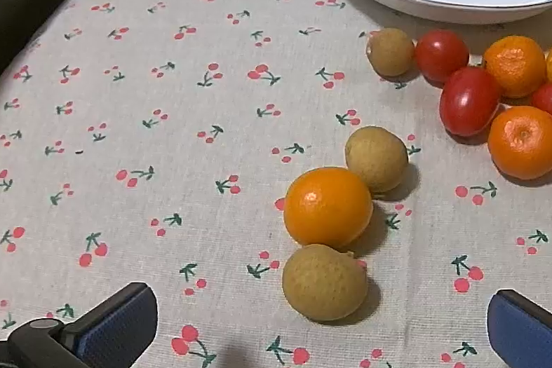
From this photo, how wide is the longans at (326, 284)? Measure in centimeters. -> 3.2
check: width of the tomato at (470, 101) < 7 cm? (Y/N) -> Y.
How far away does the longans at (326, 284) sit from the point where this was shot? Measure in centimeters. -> 18.4
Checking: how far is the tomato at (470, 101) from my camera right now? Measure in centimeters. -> 24.0
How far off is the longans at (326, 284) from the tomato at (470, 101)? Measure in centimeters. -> 11.5
